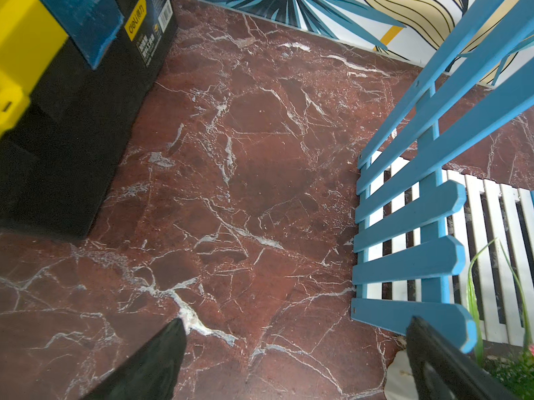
Q: Is 80 cm more than the distance from the fingertips to the yellow sticker? Return a boolean.
A: True
Q: Is 22 cm more than the distance from the fingertips to the barcode? Return a boolean.
A: False
